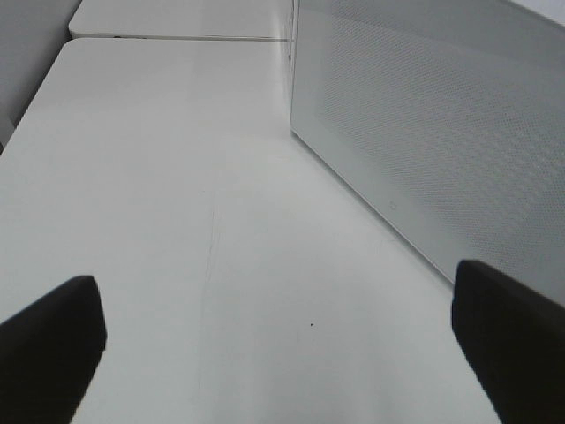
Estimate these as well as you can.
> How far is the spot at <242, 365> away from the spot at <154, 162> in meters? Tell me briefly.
~0.262 m
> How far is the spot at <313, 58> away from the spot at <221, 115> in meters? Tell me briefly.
~0.181 m
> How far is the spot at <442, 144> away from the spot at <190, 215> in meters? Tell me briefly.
~0.258 m
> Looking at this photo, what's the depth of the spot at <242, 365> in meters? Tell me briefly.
That's 0.352 m.
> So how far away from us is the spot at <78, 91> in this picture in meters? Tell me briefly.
Estimated at 0.606 m.
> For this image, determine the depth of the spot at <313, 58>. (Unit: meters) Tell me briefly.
Looks like 0.428 m.
